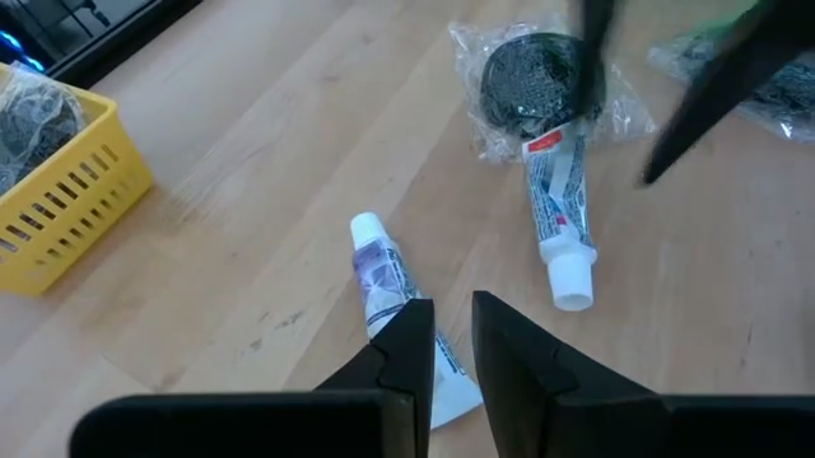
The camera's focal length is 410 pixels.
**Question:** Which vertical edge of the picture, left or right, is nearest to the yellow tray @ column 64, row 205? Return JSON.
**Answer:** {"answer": "left"}

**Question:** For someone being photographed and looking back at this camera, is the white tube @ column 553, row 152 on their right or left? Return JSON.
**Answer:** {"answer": "left"}

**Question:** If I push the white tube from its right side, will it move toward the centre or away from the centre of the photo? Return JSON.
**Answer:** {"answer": "toward the centre"}

